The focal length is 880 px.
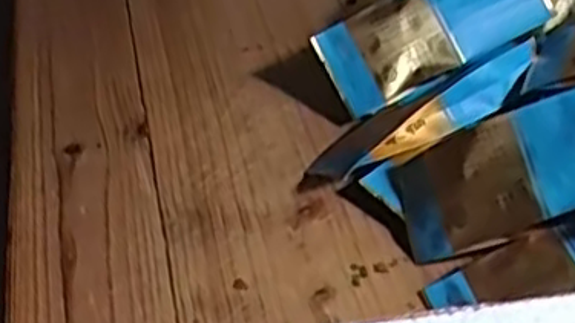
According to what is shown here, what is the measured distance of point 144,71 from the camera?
620 millimetres

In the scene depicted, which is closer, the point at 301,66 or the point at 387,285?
the point at 387,285

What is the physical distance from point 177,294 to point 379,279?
0.102 metres

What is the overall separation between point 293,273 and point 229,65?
0.663 ft

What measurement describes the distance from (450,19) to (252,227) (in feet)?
0.568

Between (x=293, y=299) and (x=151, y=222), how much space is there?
9.2cm

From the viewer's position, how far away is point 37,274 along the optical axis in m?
0.461

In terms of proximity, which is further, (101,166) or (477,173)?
(101,166)

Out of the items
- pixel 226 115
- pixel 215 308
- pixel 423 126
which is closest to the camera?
pixel 215 308

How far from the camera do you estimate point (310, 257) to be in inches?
18.13

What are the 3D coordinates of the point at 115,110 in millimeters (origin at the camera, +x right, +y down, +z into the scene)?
(-112, -33, 566)

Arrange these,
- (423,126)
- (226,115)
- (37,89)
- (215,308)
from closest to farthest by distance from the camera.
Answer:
(215,308)
(423,126)
(226,115)
(37,89)

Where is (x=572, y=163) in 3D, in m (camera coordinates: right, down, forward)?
(0.130, 0.001, 0.416)

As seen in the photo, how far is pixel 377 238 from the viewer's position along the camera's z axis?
471 millimetres

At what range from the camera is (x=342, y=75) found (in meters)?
0.538

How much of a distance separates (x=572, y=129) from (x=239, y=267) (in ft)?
0.568

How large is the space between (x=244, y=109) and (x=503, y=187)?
0.187m

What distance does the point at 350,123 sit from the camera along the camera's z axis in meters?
0.540

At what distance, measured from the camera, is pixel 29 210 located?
499 mm

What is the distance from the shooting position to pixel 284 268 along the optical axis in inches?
17.87

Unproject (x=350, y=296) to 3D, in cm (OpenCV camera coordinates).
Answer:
(3.1, 6.7, 44.1)

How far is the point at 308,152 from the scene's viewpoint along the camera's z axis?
52.5cm

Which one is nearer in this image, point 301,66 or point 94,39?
point 301,66
